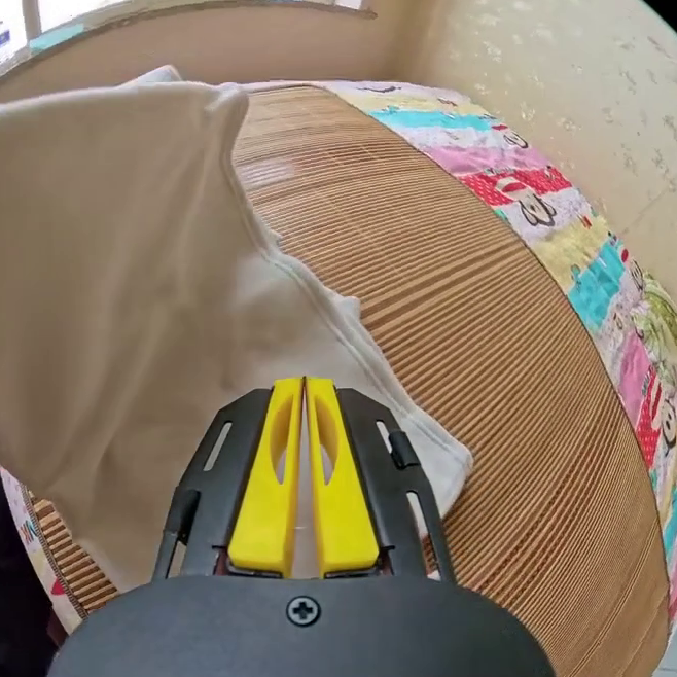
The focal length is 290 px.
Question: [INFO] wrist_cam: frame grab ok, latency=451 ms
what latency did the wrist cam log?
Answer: The wrist cam logged a latency of 451 ms.

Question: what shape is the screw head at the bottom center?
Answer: Round with a cross-shaped recess

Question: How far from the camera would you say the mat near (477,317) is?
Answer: 42.2 cm.

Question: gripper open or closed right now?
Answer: Closed, or very nearly

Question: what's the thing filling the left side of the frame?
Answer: It's a piece of pale beige or off-white fabric, possibly a garment.

